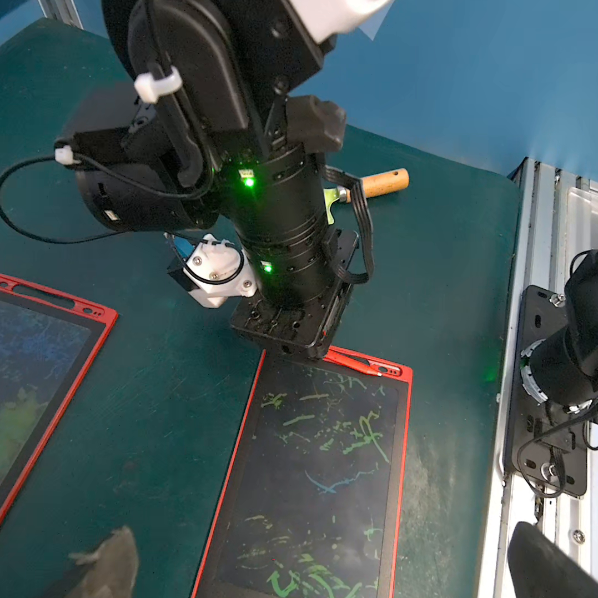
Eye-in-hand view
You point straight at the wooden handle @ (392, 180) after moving 85 millimeters to the right and 27 millimeters up.
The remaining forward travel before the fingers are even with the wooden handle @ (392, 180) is 398 millimeters.
